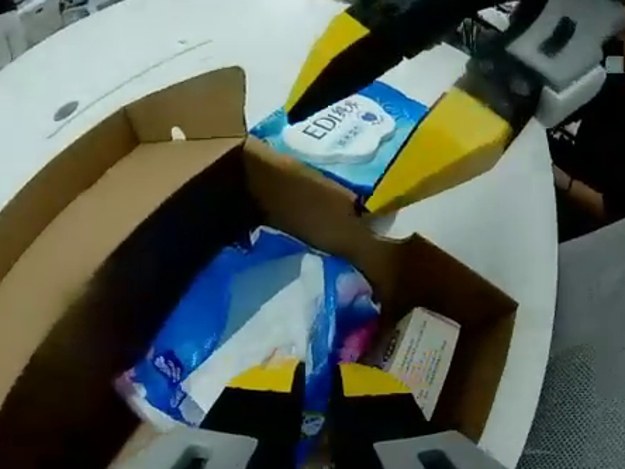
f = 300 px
**Find the real distance, not the image one, between the round white table near (138, 27) and the soft blue-and-white tissue pack near (351, 128). In centimetres, please. Digits only.**
53.8

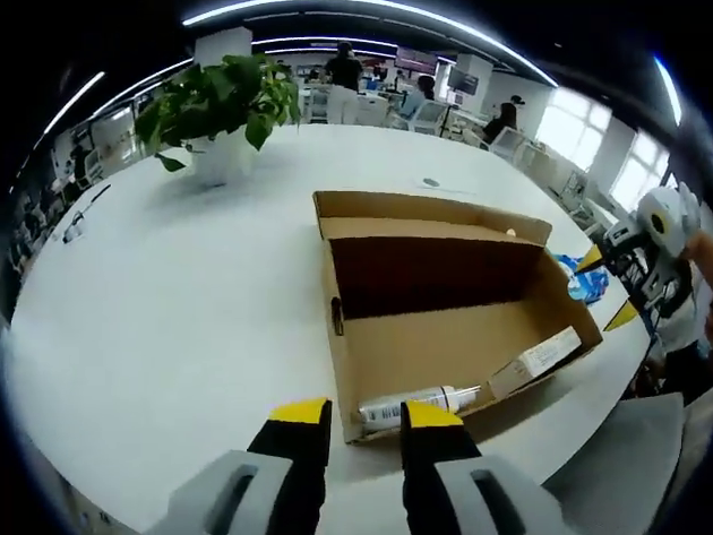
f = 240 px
**Find the real distance, not the image one, between the white table near (162, 279) and the small bottle near (385, 411). In centimetres, please. Digits only.**
32.8

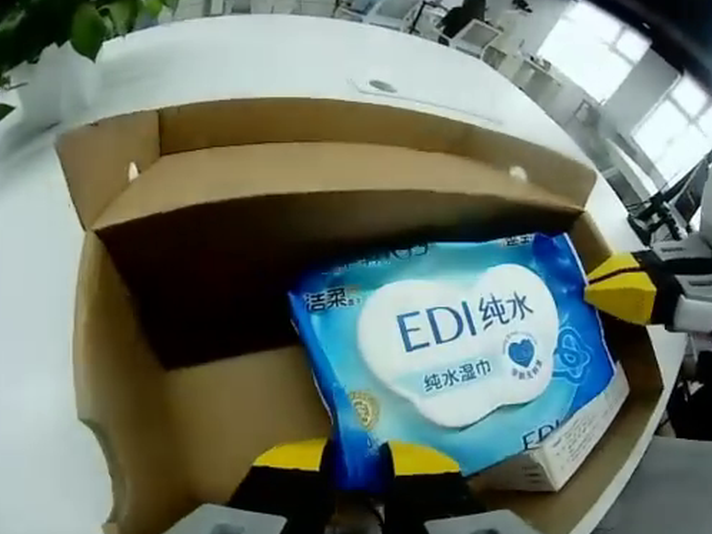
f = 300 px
**Find the real distance, not the image one, between the white carton near (558, 439) and the blue wipes pack near (459, 353). In centimetres, please. Digits only.**
7.0

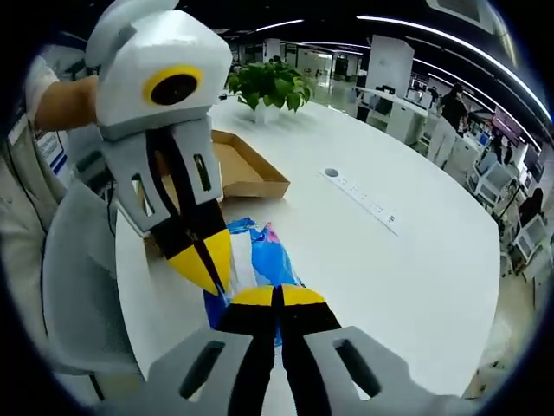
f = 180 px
**Find the real distance, not the image one, between the open cardboard shoe box near (247, 169) and the point at (297, 104). In centimetres, please. Digits only.**
39.5

